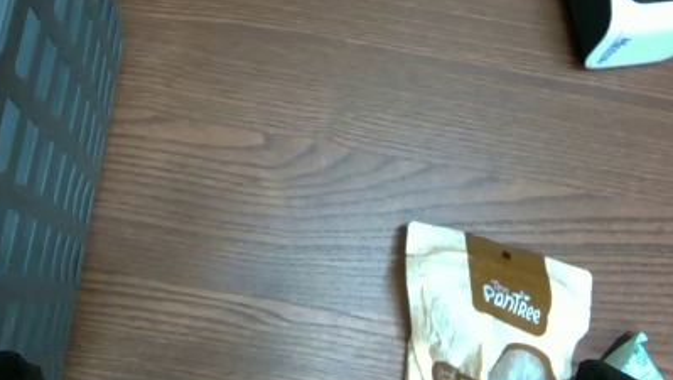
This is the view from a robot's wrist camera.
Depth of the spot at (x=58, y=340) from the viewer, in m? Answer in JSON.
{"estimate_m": 0.306}
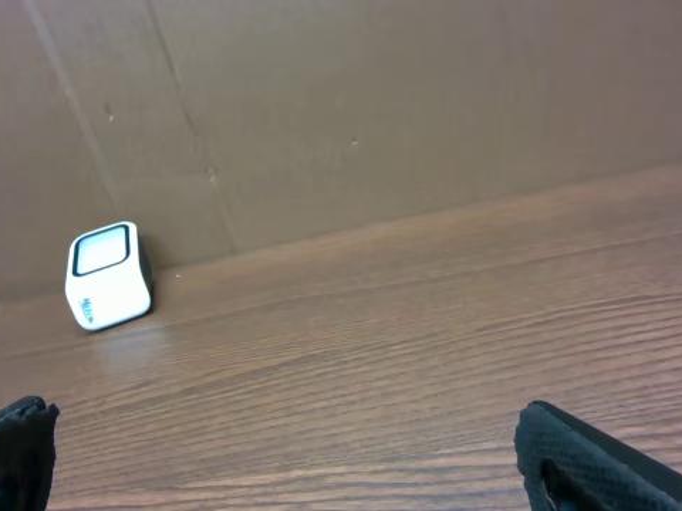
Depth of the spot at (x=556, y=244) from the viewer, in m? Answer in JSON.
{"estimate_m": 0.490}
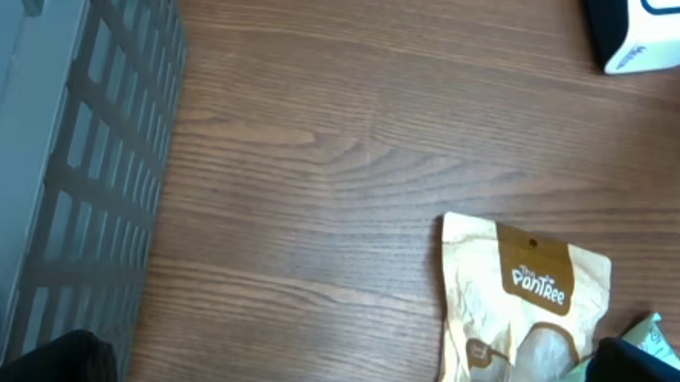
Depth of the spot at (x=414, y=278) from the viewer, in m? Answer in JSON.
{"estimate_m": 0.403}
